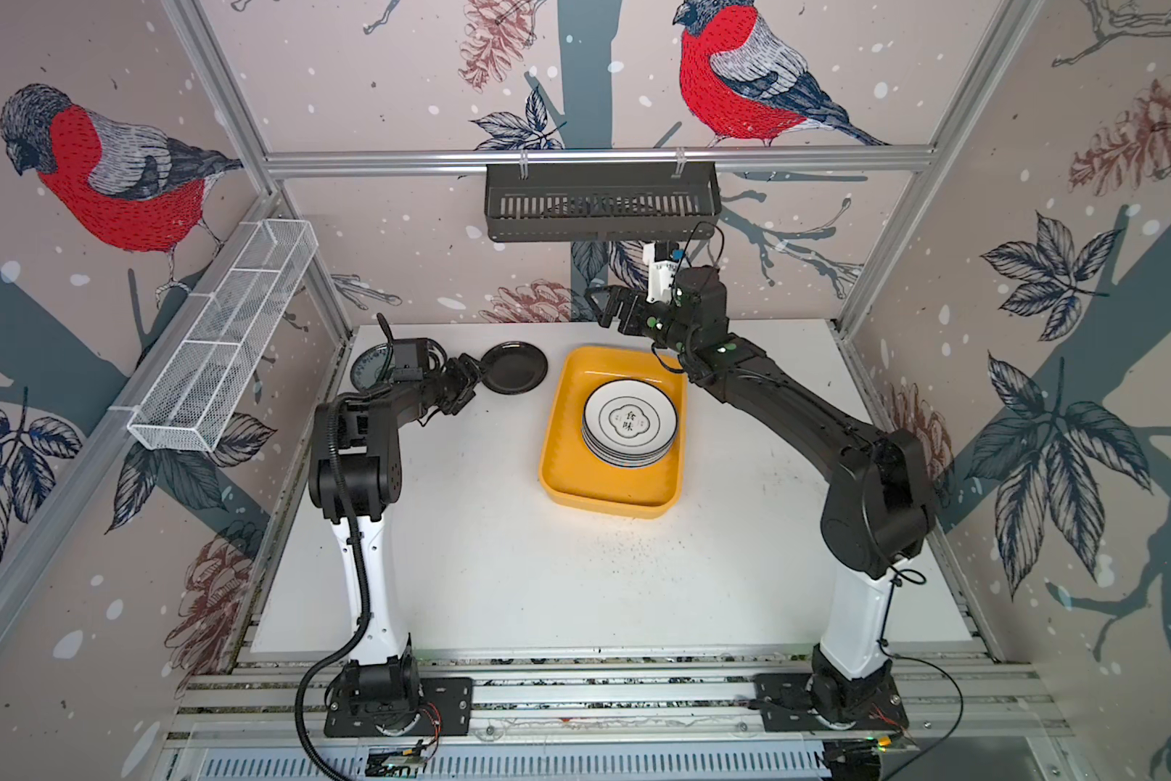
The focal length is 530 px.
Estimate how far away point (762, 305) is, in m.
1.225
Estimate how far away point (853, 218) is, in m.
1.055
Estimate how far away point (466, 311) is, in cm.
124.3
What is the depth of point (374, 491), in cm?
60.6
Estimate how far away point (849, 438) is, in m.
0.535
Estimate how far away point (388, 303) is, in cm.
121.8
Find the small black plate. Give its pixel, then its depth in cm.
(511, 367), 113.4 cm
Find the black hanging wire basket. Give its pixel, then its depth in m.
(526, 201), 0.952 m
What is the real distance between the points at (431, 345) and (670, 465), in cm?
48.8
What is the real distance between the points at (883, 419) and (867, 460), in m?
0.724
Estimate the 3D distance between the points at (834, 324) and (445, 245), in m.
0.918
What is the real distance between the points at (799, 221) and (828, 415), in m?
0.650
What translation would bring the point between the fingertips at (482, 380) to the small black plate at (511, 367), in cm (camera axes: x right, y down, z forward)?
5.4, -2.7, 4.0
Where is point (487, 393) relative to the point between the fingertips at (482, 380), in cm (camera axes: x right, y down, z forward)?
1.0, 2.7, 0.3
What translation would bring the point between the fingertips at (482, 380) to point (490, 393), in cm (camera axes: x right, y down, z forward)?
1.6, 2.6, 0.3
